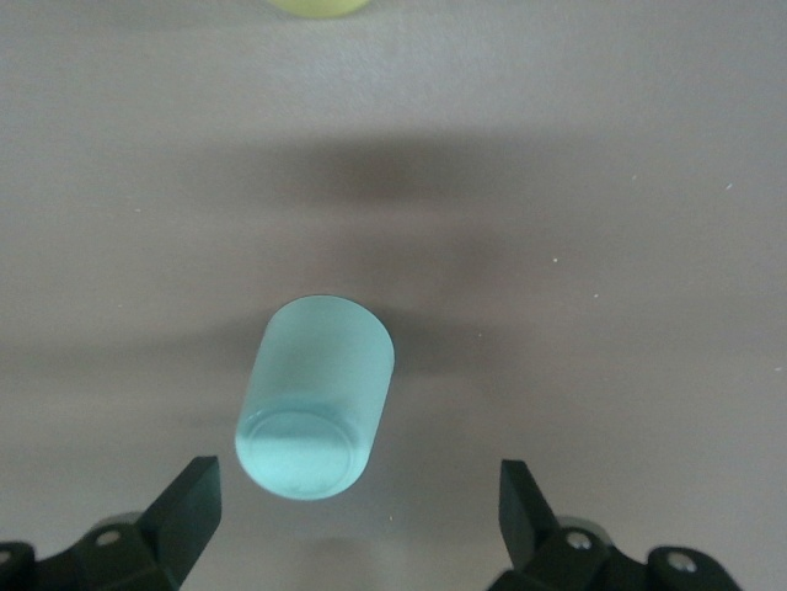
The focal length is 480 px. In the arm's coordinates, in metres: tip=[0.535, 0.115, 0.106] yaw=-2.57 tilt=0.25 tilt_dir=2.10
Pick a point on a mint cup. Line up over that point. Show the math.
Mint cup: at (316, 389)
Spot straight below the gripper: (373, 381)
Error right in the image ~ -0.022 m
Error up in the image ~ 0.010 m
Image right, in the arm's axes = (cos(yaw), sin(yaw)) = (cos(-2.57), sin(-2.57)) = (-0.841, -0.541)
Image up, in the arm's axes = (-sin(yaw), cos(yaw)) = (0.541, -0.841)
Move = error right * image right + error up * image up = -0.022 * (-0.841, -0.541) + 0.010 * (0.541, -0.841) = (0.024, 0.003) m
Goal = tip + move = (0.535, 0.115) + (0.024, 0.003) = (0.559, 0.118) m
Length of the move = sqrt(0.024**2 + 0.003**2) = 0.024 m
Already lined up (within 0.02 m)? 0.024 >= 0.02, so no
